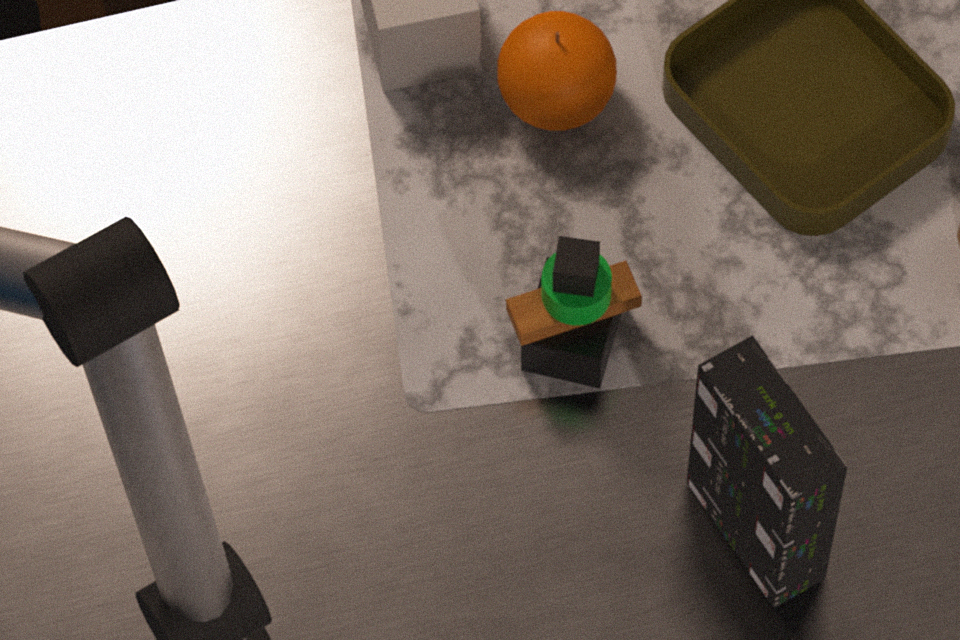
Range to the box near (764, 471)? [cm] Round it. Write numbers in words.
two hundred one centimetres

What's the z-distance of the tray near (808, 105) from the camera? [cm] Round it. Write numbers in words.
two hundred thirty centimetres

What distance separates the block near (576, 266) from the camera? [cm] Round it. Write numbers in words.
two hundred thirteen centimetres

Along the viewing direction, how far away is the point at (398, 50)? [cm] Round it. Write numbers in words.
two hundred twenty-seven centimetres

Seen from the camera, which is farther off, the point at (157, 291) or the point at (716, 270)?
the point at (716, 270)

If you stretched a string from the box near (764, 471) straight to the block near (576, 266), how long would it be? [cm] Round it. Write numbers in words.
twenty centimetres

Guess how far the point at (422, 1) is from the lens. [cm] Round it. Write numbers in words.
two hundred twenty-five centimetres

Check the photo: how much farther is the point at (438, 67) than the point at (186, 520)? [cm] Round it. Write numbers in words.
forty centimetres

